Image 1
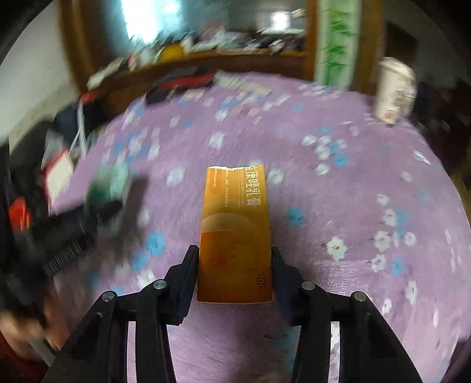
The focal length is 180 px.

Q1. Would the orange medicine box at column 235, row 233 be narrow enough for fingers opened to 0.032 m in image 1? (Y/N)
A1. N

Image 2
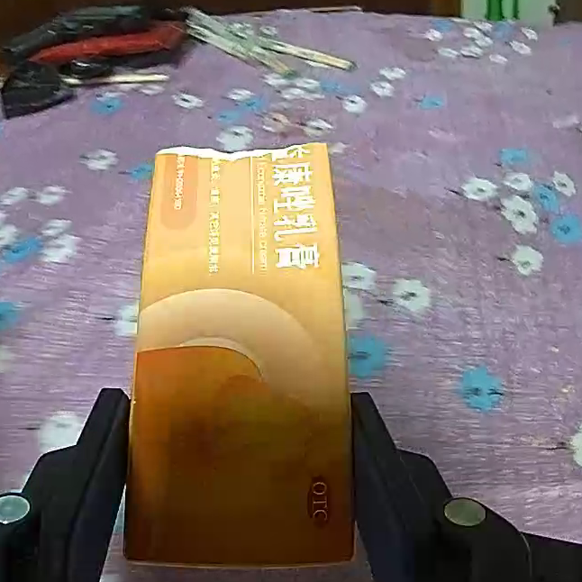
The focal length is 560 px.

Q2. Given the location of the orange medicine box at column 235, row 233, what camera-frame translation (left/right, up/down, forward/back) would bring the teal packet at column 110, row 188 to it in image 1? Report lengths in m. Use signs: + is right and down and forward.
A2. [0.130, 0.034, -0.046]

